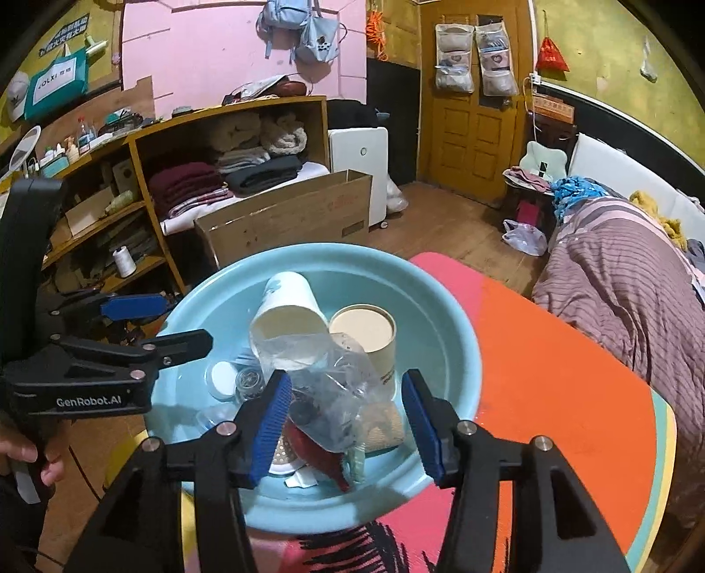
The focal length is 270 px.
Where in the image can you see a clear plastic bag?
(326, 388)

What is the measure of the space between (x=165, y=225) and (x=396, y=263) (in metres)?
0.872

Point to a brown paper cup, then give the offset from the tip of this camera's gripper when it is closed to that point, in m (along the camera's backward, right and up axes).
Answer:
(366,331), offset (-0.084, 0.014, 0.016)

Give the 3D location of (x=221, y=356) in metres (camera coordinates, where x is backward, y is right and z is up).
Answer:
(-0.264, -0.134, -0.055)

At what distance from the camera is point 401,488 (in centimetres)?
11.6

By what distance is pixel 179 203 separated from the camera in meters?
0.779

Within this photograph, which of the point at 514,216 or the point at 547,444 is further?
the point at 514,216

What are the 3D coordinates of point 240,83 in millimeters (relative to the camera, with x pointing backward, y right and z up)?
(-989, -567, 1170)

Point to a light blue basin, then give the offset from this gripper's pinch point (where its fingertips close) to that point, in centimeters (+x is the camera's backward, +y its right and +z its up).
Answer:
(458, 335), offset (-6.7, 8.5, 1.3)

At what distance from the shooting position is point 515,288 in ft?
4.072

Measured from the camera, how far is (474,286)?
15.17 inches

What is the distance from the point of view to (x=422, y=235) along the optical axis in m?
1.653

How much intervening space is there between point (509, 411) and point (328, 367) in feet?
0.706

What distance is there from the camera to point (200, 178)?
2.579 feet

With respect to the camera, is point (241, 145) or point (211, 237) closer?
point (211, 237)

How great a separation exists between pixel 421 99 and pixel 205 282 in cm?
272.6

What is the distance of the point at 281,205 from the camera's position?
2.878 feet

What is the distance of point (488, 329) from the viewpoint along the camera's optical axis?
1.049 feet

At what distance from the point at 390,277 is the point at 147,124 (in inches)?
39.13

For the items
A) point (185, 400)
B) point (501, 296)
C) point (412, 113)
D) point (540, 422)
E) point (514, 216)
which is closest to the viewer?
point (185, 400)
